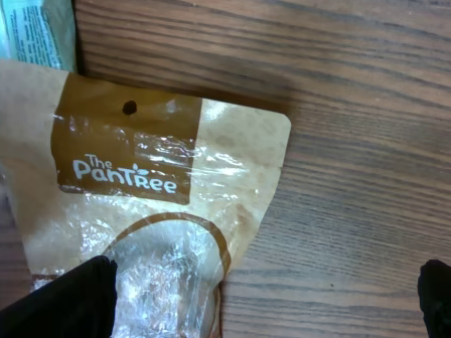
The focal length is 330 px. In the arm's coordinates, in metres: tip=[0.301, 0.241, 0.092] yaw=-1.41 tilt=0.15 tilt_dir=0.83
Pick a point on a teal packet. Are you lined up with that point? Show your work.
Teal packet: at (15, 24)
Spot straight below the gripper: (293, 163)
Gap right in the picture: about -0.137 m
Gap up in the picture: about 0.075 m
Picture right, in the arm's axes = (cos(yaw), sin(yaw)) = (cos(-1.41), sin(-1.41)) = (0.160, -0.987)
Picture up, in the arm's axes = (-sin(yaw), cos(yaw)) = (0.987, 0.160)
Move = gap right * picture right + gap up * picture up = -0.137 * (0.160, -0.987) + 0.075 * (0.987, 0.160) = (0.052, 0.147) m
Goal = tip + move = (0.301, 0.241) + (0.052, 0.147) = (0.353, 0.388) m
Distance to move = sqrt(0.052^2 + 0.147^2) = 0.156 m
Lined up (within 0.02 m)? 0.156 >= 0.02, so no
